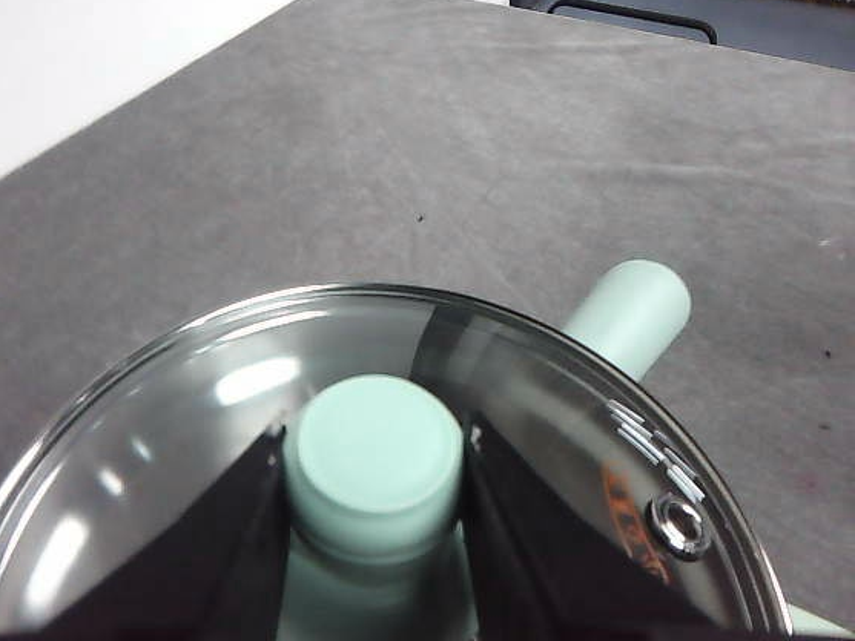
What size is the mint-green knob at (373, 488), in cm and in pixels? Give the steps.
True size ~ 3.0 cm
Opposite edges: (373, 374), (373, 563)
Apparent size = 563 - 374 = 189 px
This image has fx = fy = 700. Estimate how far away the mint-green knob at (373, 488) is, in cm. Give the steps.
Depth = focal length * true size / apparent size = 700 * 3.0 / 189 = 11.1 cm
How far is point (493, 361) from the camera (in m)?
0.176
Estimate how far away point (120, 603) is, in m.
0.072
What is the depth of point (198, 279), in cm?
42.4
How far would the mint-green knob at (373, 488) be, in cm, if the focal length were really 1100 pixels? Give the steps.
Depth = focal length * true size / apparent size = 1100 * 3.0 / 189 = 17.5 cm
